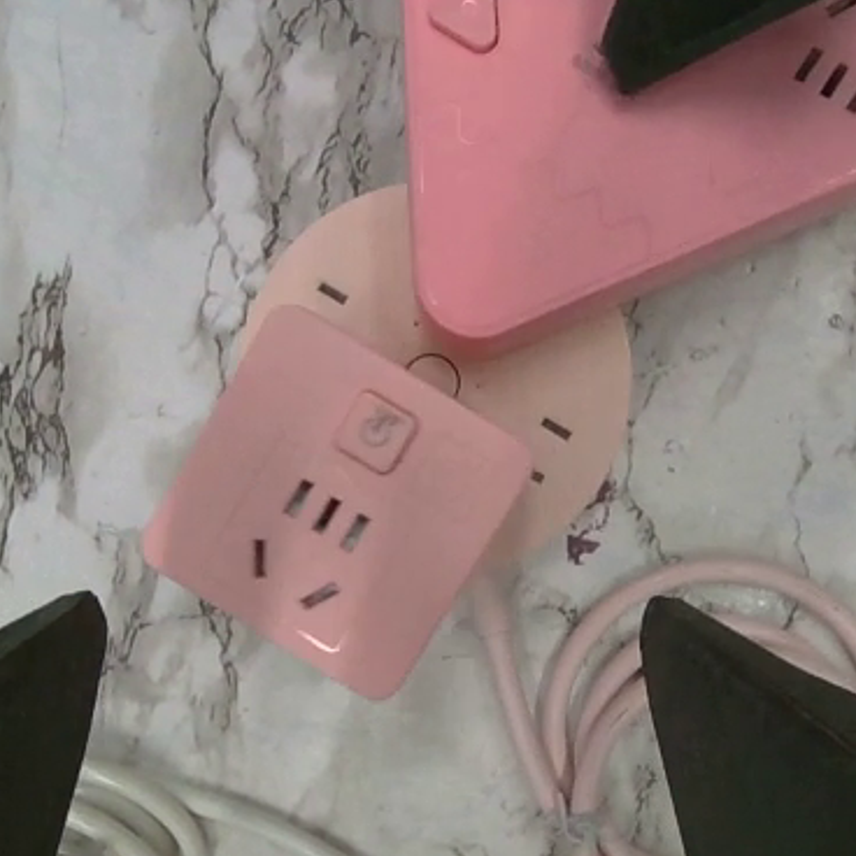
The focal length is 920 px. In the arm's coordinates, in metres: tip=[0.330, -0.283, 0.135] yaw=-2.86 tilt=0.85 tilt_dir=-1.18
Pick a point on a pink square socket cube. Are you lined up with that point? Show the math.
Pink square socket cube: pixel (340, 501)
Spot straight below the gripper: (394, 596)
Error right in the image ≈ -0.010 m
Error up in the image ≈ 0.019 m
Image right, in the arm's axes = (cos(yaw), sin(yaw)) = (cos(-2.86), sin(-2.86)) = (-0.961, -0.278)
Image up, in the arm's axes = (-sin(yaw), cos(yaw)) = (0.278, -0.961)
Move = error right · image right + error up · image up = -0.010 · (-0.961, -0.278) + 0.019 · (0.278, -0.961) = (0.015, -0.015) m
New position = tip + move = (0.330, -0.283) + (0.015, -0.015) = (0.345, -0.298) m
Distance to move = √(0.015² + (-0.015)²) = 0.021 m
Lined up (within 0.02 m)? 0.021 ≥ 0.02, so no
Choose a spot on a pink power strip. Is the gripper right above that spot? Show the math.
Pink power strip: pixel (568, 198)
Spot straight below the gripper: (394, 596)
Error right in the image ≈ 0.033 m
Error up in the image ≈ 0.082 m
Image right, in the arm's axes = (cos(yaw), sin(yaw)) = (cos(-2.86), sin(-2.86)) = (-0.961, -0.278)
Image up, in the arm's axes = (-sin(yaw), cos(yaw)) = (0.278, -0.961)
Move = error right · image right + error up · image up = 0.033 · (-0.961, -0.278) + 0.082 · (0.278, -0.961) = (-0.009, -0.088) m
New position = tip + move = (0.330, -0.283) + (-0.009, -0.088) = (0.321, -0.371) m
Distance to move = √((-0.009)² + (-0.088)²) = 0.088 m
Lined up (within 0.02 m)? 0.088 ≥ 0.02, so no
